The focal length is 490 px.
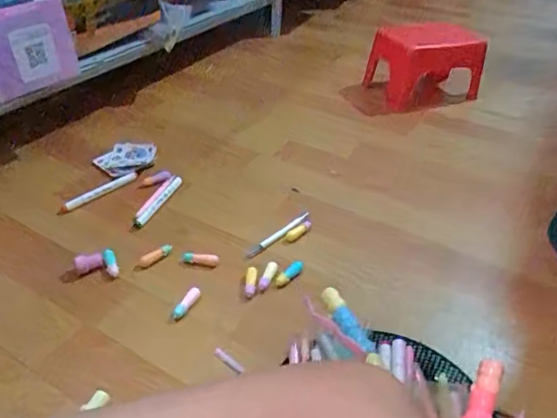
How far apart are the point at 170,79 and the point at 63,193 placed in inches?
17.31

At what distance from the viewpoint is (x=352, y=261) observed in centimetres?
77.3

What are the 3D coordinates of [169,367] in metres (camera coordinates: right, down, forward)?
(-0.132, 0.191, 0.586)

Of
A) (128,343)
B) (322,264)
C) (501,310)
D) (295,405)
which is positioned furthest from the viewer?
(322,264)

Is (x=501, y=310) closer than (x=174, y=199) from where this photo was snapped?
Yes

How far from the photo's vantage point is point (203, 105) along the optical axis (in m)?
1.12

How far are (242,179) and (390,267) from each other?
30.2 centimetres

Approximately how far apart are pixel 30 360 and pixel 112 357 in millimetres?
95

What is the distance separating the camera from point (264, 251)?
2.411 ft

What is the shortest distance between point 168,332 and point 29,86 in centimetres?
49.3

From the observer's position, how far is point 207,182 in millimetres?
895

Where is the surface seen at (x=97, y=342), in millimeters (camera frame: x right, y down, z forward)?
(-228, 168, 609)

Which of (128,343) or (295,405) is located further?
(128,343)

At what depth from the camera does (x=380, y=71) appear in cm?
130.5

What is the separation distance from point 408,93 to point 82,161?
86.3 centimetres

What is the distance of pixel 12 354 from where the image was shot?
57.9cm

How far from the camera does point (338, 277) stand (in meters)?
0.74

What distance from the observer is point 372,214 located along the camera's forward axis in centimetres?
83.8

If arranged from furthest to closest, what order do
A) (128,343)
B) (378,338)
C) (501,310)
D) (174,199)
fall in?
1. (174,199)
2. (501,310)
3. (128,343)
4. (378,338)

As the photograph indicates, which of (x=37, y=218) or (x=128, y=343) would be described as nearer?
(x=128, y=343)

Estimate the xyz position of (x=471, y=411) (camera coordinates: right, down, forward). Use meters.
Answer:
(0.187, 0.196, 0.480)

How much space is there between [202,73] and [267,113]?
0.20 m

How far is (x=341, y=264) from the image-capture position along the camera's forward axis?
0.77 meters
